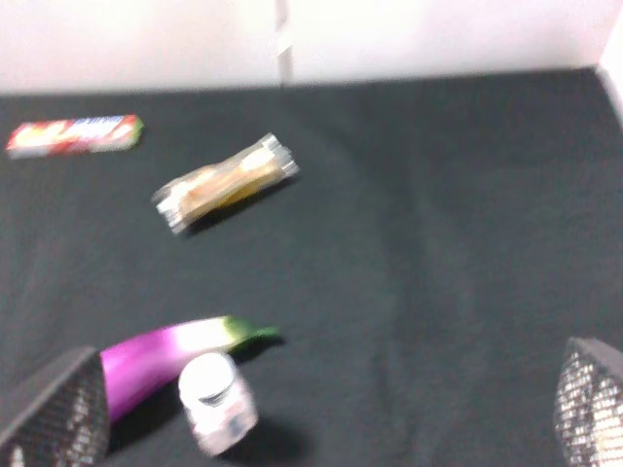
Operator: displacement to the bottle, fingertip origin, gripper axes
Roughly is fine.
Robot: left: 2 inches / down: 7 inches / forward: 8 inches
